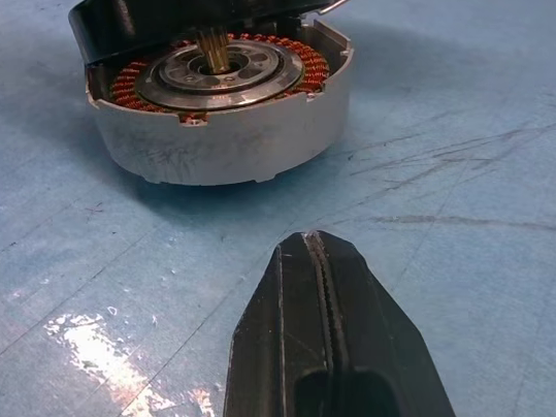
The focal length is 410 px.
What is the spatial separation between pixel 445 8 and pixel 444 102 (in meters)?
0.114

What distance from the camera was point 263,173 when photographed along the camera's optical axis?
0.130 metres

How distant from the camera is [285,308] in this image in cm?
6.9

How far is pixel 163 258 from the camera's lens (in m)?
0.125

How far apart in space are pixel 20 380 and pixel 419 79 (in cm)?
19.4

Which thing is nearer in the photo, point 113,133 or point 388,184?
point 113,133

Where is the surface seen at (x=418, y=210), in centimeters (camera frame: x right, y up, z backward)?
(4.7, -0.1, -13.8)

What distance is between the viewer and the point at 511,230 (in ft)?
0.430

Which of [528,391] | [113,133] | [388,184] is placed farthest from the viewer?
[388,184]

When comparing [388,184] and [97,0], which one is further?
[388,184]

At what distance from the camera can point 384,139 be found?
0.538ft

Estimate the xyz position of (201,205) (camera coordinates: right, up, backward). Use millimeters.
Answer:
(-26, 1, -141)

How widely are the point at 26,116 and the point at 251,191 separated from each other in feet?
0.389

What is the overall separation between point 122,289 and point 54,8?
0.249 m

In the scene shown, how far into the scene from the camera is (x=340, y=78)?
0.420ft

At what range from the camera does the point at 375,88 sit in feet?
0.628

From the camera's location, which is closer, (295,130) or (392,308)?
(392,308)

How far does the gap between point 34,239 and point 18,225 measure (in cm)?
1.1

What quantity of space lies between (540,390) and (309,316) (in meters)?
0.069

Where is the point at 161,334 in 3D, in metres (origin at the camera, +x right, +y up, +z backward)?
(-0.031, -0.034, -0.109)

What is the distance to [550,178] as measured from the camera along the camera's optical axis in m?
0.148

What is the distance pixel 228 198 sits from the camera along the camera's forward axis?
0.470 ft

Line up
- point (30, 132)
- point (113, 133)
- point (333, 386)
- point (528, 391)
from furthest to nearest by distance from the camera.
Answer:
point (30, 132) → point (113, 133) → point (528, 391) → point (333, 386)
